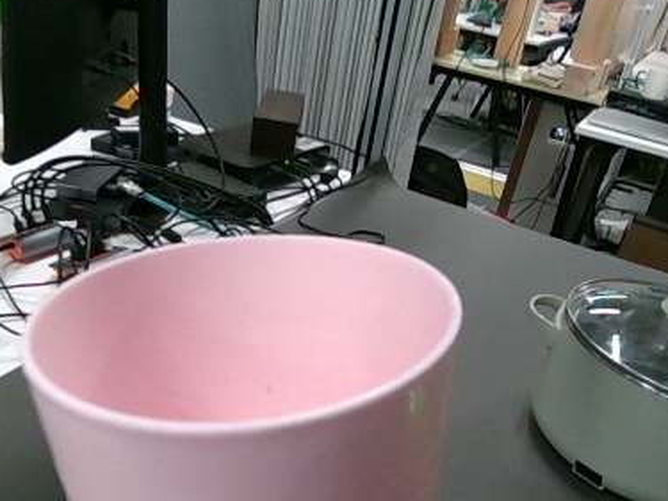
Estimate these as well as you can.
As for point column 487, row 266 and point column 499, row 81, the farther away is point column 499, row 81.
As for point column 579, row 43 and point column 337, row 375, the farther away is point column 579, row 43.
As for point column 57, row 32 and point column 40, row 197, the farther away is point column 40, row 197.
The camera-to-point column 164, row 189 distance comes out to 101.5 centimeters.
